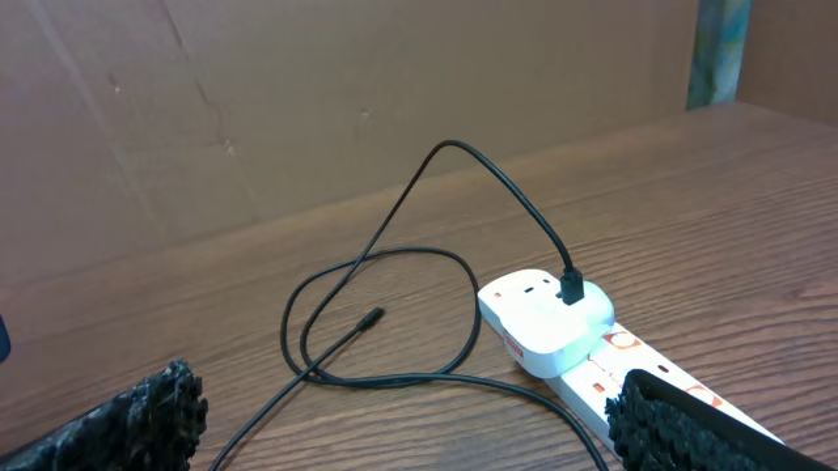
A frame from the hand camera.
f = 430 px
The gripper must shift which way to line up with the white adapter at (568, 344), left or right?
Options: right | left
right
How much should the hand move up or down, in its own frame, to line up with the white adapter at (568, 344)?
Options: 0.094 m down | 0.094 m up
0.094 m down
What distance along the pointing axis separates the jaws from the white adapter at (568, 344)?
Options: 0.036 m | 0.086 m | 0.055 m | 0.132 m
0.132 m
